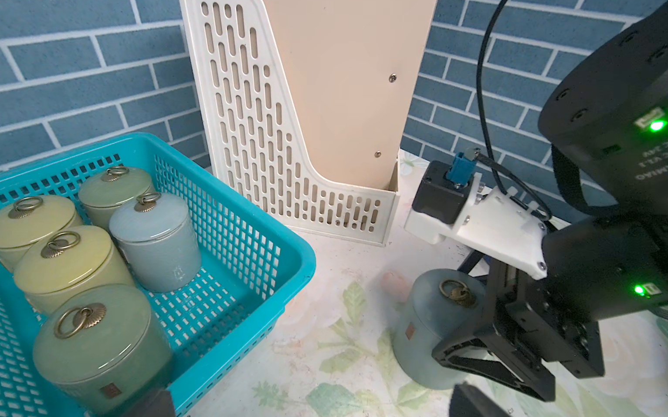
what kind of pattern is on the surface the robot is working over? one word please floral
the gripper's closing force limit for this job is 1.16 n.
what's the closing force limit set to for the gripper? it's set to 1.16 n.
At what distance from the camera does the shallow teal-blue perforated plastic basket at (219, 216) appear? Use cm. Use a full sentence. The shallow teal-blue perforated plastic basket at (219, 216) has a depth from the camera of 33.5 cm.
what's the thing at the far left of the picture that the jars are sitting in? it's a teal plastic basket with lots of small holes in it.
How far from the camera would you say the cream-white slotted plastic file holder at (256, 126) is? Use cm. Use a full sentence. The cream-white slotted plastic file holder at (256, 126) is at a depth of 35.3 cm.
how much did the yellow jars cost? i can't tell what they cost from a photo.
